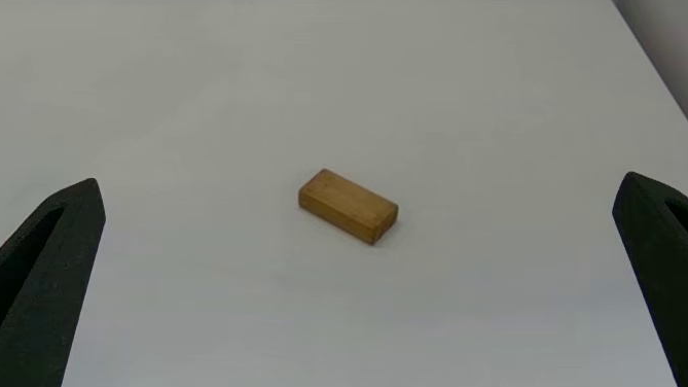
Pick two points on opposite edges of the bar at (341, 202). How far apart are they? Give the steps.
Actual size: about 6.4 cm
Opposite edges: (305, 183), (389, 228)
Size in pixels = sqrt((389 - 305)^2 + (228 - 183)^2) = 95 px
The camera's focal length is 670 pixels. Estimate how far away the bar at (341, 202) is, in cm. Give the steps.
Depth = focal length * actual size / size in pixels = 670 * 6.4 / 95 = 45.1 cm
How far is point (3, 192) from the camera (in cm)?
46.4
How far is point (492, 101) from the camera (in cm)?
54.7
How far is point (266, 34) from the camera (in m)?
0.630
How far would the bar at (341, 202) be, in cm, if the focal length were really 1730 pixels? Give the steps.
Depth = focal length * actual size / size in pixels = 1730 * 6.4 / 95 = 116.5 cm
